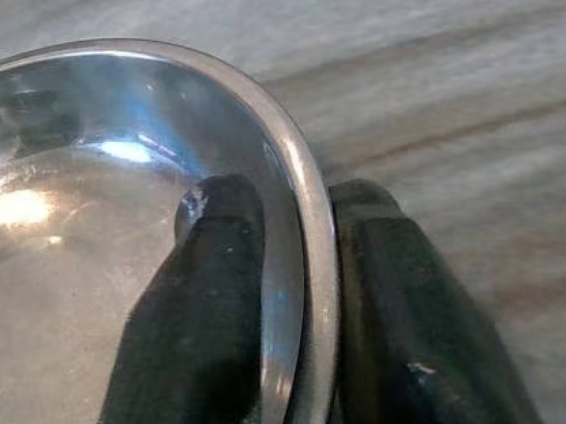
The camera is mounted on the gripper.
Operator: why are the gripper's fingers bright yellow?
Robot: they aren't yellow, the gripper's fingers are black.
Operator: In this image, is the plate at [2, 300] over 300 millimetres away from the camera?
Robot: No.
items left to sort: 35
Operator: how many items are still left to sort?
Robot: there are 35 items left to sort.
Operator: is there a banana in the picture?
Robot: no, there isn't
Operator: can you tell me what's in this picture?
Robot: a dark two-fingered gripper has its fingers on either side of the rim of a shiny metal bowl, which sits on a greyish wood-grain surface.
